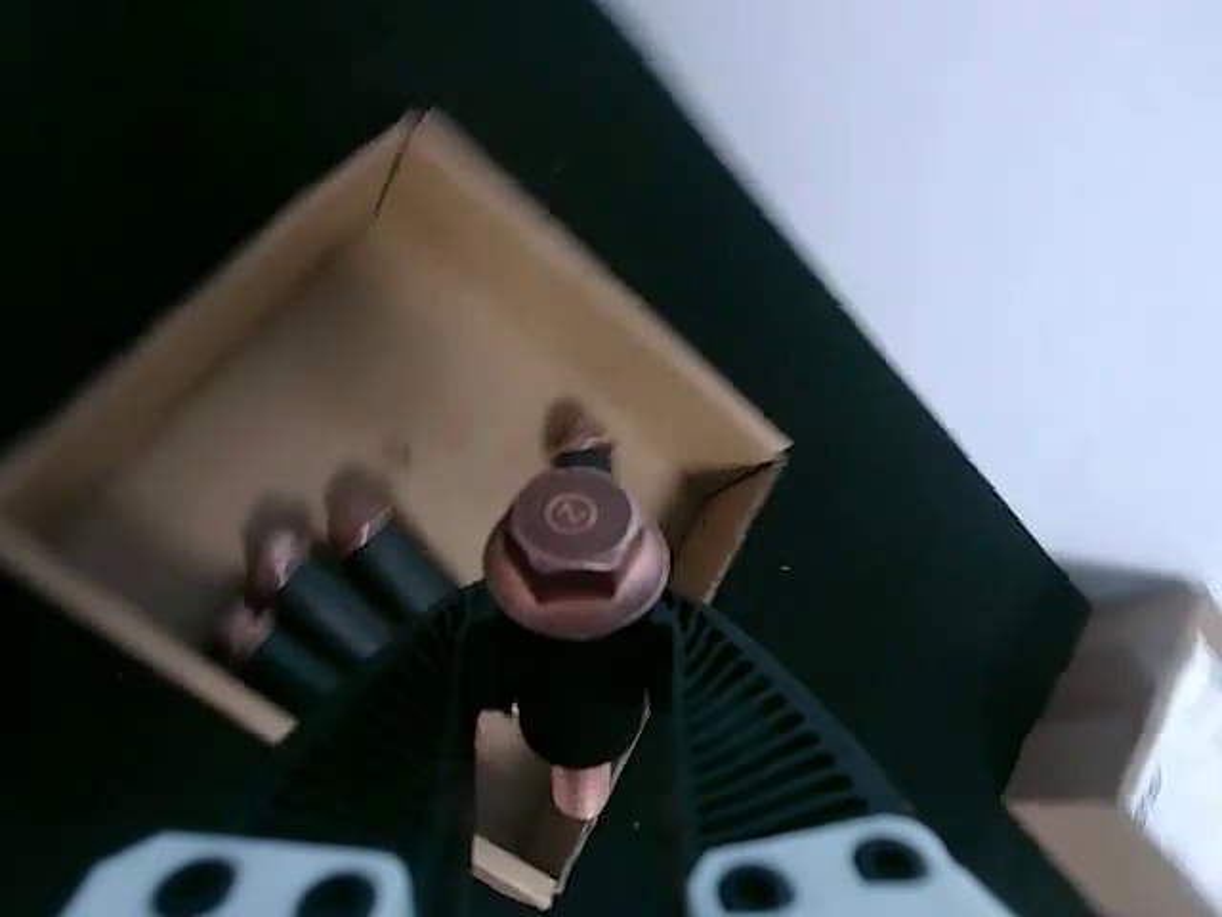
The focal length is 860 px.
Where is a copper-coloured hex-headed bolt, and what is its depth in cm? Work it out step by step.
Pixel: (575, 554)
Edge pixels: (514, 619), (633, 500)
Span in the image = √((633 − 514)² + (619 − 500)²) = 168 px
True span ≈ 2.0 cm
Depth = focal length × true span / span in the image = 860 × 2.0 / 168 = 10.2 cm
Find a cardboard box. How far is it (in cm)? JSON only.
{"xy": [1114, 791], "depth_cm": 31.9}
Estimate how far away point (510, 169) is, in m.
0.322
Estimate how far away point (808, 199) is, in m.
0.367
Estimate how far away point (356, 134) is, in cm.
29.6
